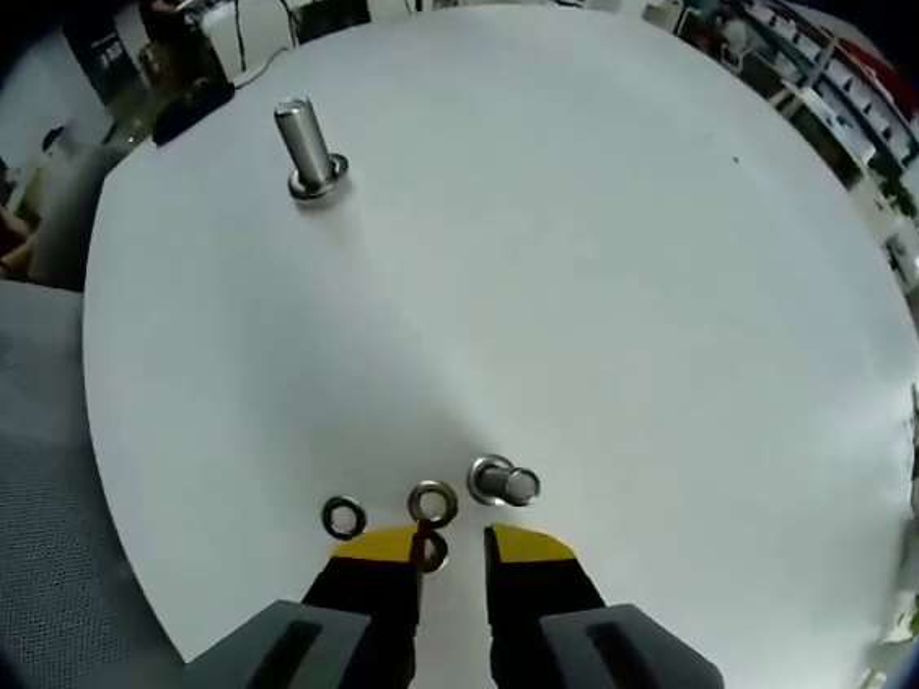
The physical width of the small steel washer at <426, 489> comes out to 1.9 cm.
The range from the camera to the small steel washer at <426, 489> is 13.2 cm.
